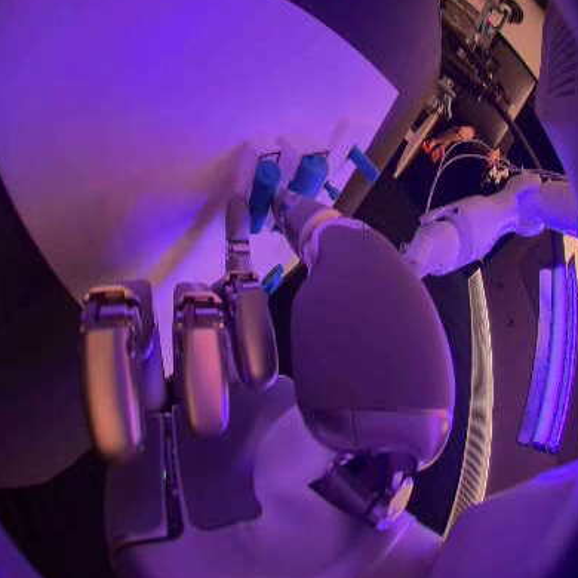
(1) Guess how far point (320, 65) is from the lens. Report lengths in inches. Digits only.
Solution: 3.7
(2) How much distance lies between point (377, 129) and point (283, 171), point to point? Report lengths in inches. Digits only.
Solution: 9.5
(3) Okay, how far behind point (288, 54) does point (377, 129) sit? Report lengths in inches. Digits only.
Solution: 7.3
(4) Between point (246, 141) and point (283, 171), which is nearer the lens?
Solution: point (246, 141)
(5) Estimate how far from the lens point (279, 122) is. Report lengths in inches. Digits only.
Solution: 4.3
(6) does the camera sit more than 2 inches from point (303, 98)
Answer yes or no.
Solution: yes
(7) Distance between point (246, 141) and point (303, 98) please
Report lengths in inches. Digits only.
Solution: 1.9
